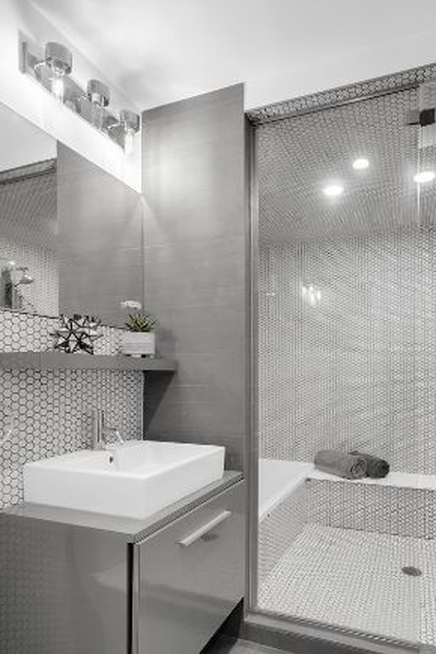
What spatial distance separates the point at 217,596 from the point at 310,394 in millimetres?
980

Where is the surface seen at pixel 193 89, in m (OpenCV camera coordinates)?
(-0.09, -1.11, 2.21)

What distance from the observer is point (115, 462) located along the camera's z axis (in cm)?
173

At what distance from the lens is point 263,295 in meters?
2.09

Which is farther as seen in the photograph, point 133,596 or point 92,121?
point 92,121

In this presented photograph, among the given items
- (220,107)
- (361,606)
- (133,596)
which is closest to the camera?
(133,596)

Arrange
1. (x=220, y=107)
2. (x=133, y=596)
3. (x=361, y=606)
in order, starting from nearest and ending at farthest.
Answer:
1. (x=133, y=596)
2. (x=361, y=606)
3. (x=220, y=107)

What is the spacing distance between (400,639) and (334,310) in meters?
1.46

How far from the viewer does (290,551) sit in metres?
2.21

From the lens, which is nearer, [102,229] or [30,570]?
[30,570]

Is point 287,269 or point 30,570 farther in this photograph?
point 287,269

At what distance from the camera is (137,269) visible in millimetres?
2243

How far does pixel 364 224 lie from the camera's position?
2.03 m

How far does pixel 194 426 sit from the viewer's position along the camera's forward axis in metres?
2.06

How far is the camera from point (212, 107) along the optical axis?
2192 millimetres

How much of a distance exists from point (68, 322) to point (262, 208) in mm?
1017

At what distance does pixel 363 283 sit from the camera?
2018mm

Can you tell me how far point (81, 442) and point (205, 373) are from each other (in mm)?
597

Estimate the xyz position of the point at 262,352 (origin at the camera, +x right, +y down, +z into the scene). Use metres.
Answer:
(0.22, 0.13, 2.06)

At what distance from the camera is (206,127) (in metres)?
2.20

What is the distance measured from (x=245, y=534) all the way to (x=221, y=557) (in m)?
0.30

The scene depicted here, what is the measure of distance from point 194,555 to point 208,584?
173 millimetres

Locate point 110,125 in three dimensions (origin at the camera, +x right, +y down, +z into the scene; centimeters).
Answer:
(-46, -89, 214)
